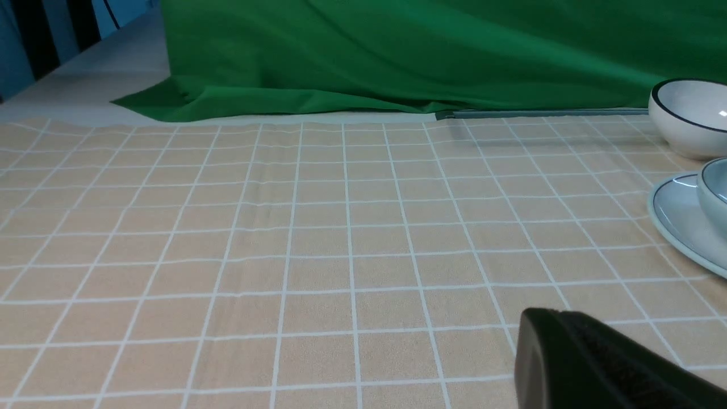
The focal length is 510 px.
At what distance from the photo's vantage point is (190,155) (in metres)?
0.53

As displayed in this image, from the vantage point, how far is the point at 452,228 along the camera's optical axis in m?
0.42

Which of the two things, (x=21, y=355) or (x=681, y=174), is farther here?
(x=681, y=174)

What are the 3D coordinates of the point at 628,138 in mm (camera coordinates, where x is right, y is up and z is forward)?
(288, 79, 564)

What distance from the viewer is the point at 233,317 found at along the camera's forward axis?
33.1cm

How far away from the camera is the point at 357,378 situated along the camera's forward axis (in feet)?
0.95

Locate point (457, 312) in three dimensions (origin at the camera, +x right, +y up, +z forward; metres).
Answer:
(0.060, -0.066, 0.337)

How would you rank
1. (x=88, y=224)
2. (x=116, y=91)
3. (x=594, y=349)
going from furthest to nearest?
1. (x=116, y=91)
2. (x=88, y=224)
3. (x=594, y=349)

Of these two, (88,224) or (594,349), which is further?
(88,224)

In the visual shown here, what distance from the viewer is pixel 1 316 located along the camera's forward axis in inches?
13.02

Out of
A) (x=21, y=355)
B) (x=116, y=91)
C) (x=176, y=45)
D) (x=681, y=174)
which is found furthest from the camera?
(x=116, y=91)

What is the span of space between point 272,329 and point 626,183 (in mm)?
354

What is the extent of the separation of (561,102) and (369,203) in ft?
1.07

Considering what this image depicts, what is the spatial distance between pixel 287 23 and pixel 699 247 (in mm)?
462

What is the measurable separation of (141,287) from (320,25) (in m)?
0.37

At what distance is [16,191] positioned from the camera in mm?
465

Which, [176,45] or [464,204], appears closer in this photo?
[464,204]

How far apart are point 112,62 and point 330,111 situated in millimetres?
376

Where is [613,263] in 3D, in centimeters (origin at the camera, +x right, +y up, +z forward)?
(18.3, -3.9, 38.0)

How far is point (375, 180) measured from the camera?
485mm

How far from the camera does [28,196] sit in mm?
458

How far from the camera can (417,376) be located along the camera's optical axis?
29.3cm

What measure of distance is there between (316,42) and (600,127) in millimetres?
339
